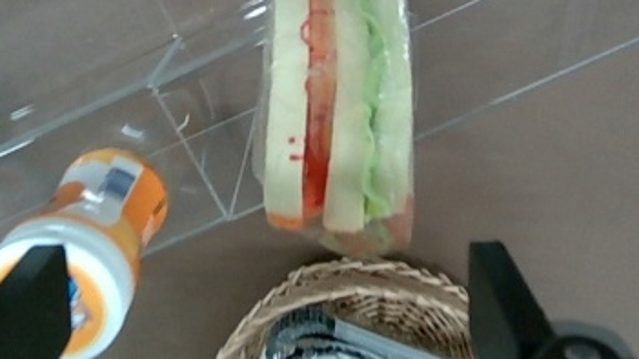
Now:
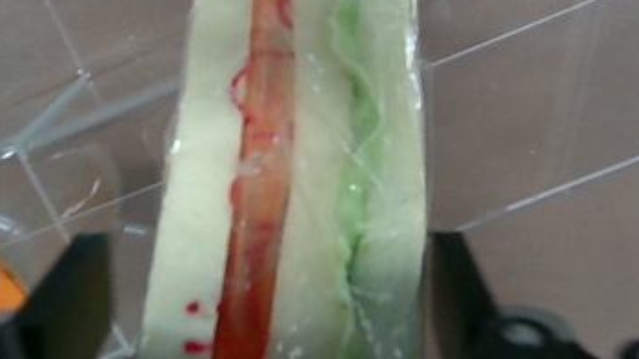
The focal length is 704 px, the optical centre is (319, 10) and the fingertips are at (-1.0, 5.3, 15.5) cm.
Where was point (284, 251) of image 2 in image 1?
[336, 113]
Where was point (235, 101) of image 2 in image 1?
[303, 38]
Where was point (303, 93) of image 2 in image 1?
[340, 33]
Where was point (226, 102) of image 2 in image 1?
[298, 39]
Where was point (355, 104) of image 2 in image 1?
[370, 38]
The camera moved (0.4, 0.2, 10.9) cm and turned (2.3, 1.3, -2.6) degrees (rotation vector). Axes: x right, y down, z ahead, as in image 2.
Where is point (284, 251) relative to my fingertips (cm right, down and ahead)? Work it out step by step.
Same point in image 1: (336, 113)
Lens distortion: small
Corrected for the turn = (336, 113) rotated by (-2.3, -1.3, 2.6) degrees = (315, 142)
Disparity in y = 142 − 251 = -109 px
Pixels from centre = 142 − 10 = 132 px
Depth = (focal length × move down − pixels from centre × move ahead) / disparity = (704 × 0.2 − 132 × 10.9) / (-109) = (140.8 − 1438.8) / (-109) = -1298 / (-109) = 11.9 cm
Right of the camera = (x − centre x) × depth / focal length = (284 − 319) × 11.9 / 704 = -0.6 cm
Down from the camera = (y − centre y) × depth / focal length = (251 − 10) × 11.9 / 704 = 4.1 cm
Offset = (right, down, depth) − fingertips = (-0.6, 4.1, 11.9) − (-1.0, 5.3, 15.5) = (0.4, -1.2, -3.6) cm
Between the fingers? maybe
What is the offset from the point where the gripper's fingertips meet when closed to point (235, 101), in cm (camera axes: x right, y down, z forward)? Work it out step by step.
Same point in image 1: (303, 38)
Lens distortion: small
Corrected for the turn = (303, 38) rotated by (-2.3, -1.3, 2.6) degrees = (285, 65)
Disparity in x = 285 − 235 = 50 px
Pixels from centre = 285 − 319 = -34 px
Depth = (focal length × move right − pixels from centre × move ahead) / disparity = (704 × 0.4 − (-34) × 10.9) / 50 = (281.6 − (-370.6)) / 50 = 652.2 / 50 = 13.0 cm
Right of the camera = (x − centre x) × depth / focal length = (235 − 319) × 13.0 / 704 = -1.6 cm
Down from the camera = (y − centre y) × depth / focal length = (101 − 10) × 13.0 / 704 = 1.7 cm
Offset = (right, down, depth) − fingertips = (-1.6, 1.7, 13.0) − (-1.0, 5.3, 15.5) = (-0.6, -3.6, -2.5) cm
Between the fingers? no
